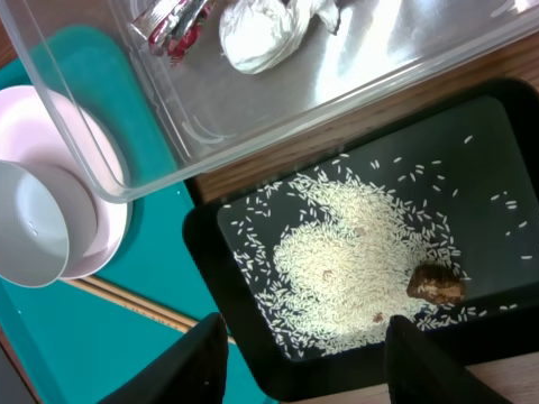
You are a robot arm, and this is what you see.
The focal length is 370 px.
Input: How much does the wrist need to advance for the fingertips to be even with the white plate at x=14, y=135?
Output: about 28 centimetres
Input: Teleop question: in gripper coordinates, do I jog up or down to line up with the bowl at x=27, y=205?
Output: down
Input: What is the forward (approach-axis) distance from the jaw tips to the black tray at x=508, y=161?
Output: about 18 centimetres
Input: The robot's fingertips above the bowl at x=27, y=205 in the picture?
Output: no
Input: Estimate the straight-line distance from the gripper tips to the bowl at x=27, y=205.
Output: about 40 centimetres
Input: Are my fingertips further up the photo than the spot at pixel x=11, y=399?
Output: yes
